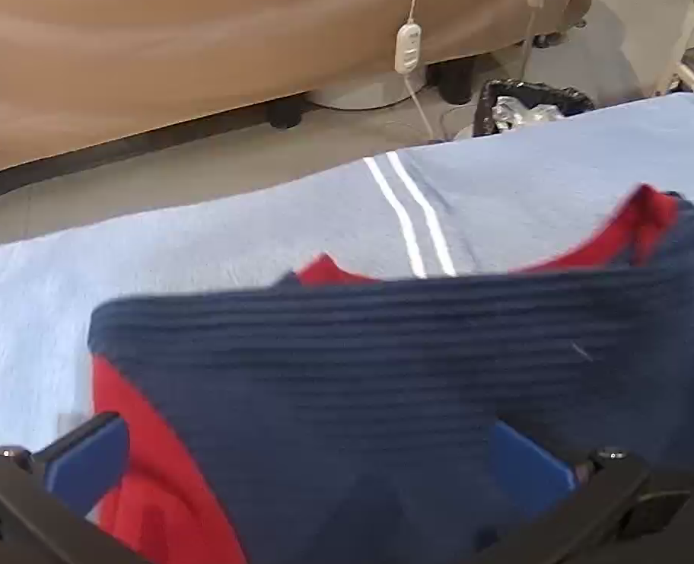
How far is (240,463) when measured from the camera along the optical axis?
7.95 inches

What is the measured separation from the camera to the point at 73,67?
831mm

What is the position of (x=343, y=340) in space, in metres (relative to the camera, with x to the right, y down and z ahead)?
(-0.001, 0.022, 0.218)

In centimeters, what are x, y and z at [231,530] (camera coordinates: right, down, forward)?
(-4.1, 9.1, 19.2)

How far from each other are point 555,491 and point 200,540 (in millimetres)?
139

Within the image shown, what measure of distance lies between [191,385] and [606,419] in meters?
0.168

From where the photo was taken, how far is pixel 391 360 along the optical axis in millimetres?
217

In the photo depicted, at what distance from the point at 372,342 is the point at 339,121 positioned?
103.0cm

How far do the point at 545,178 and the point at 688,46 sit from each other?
97.6cm

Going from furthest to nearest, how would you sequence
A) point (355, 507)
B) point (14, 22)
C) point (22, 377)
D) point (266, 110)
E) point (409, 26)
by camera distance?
point (266, 110) > point (409, 26) > point (14, 22) > point (22, 377) > point (355, 507)

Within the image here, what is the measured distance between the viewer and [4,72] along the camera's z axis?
0.790m

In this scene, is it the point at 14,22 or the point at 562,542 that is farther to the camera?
the point at 14,22

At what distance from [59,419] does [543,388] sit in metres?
0.211

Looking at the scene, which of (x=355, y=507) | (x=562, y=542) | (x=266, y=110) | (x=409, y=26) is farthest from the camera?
(x=266, y=110)

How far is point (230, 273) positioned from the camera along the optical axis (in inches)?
10.47

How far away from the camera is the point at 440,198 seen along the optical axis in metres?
0.285

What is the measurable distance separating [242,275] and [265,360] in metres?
0.063

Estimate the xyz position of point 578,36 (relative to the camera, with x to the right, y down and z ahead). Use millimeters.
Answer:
(635, -656, 1344)

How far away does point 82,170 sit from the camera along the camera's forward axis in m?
1.121

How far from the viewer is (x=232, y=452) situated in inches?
8.00

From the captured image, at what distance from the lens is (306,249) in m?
0.271

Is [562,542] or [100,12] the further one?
[100,12]
